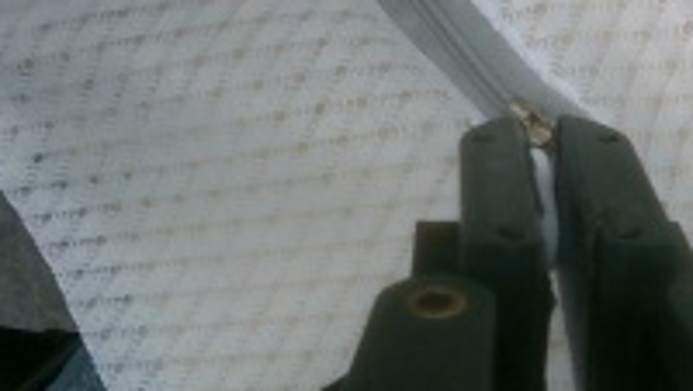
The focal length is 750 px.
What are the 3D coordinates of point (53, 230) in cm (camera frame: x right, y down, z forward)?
(-5.8, 0.6, 16.3)

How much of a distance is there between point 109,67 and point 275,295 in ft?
0.188

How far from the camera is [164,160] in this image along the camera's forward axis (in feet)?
0.517

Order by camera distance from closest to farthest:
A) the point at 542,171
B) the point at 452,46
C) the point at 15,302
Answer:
the point at 542,171, the point at 452,46, the point at 15,302

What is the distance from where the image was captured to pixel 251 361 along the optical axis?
149 mm

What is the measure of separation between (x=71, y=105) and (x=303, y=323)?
65 millimetres

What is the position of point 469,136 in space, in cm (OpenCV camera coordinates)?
(1.7, -0.8, 10.2)

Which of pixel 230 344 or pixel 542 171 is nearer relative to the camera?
pixel 542 171

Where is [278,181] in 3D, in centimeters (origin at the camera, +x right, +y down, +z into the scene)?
(-1.2, -0.3, 15.0)

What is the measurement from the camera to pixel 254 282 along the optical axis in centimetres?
15.1

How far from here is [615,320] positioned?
0.247 ft

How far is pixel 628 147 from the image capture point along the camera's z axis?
9.2cm

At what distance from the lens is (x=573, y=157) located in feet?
0.297

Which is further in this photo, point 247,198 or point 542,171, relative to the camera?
point 247,198

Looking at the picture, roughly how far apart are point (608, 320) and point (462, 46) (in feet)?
0.264

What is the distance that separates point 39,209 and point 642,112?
0.120m

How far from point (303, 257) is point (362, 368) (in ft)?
0.277

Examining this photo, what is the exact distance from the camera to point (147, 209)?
0.159m

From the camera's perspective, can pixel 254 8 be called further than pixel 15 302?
No

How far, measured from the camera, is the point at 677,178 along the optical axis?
12.5 centimetres

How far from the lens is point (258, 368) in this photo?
149mm

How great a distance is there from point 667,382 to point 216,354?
99mm

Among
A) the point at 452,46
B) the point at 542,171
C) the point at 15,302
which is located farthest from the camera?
the point at 15,302
